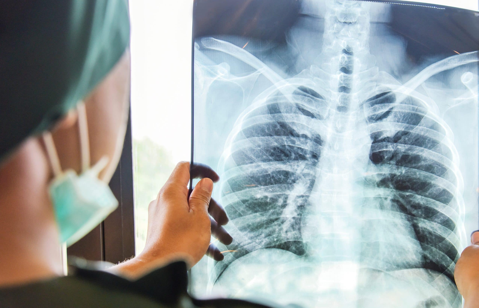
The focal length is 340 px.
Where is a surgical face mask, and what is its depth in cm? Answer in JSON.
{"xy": [79, 190], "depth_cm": 27.9}
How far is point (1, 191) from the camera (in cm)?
24.1
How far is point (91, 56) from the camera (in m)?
0.242
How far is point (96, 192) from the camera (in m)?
0.297
